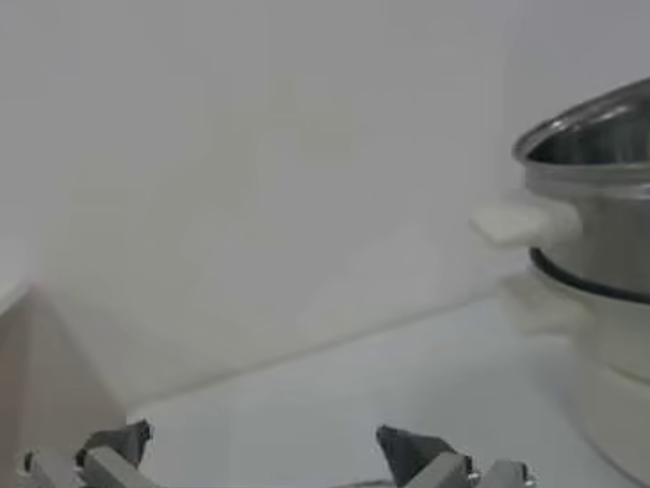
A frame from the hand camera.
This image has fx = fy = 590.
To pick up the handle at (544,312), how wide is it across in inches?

About 1.3 inches.

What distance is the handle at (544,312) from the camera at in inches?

About 14.1 inches.

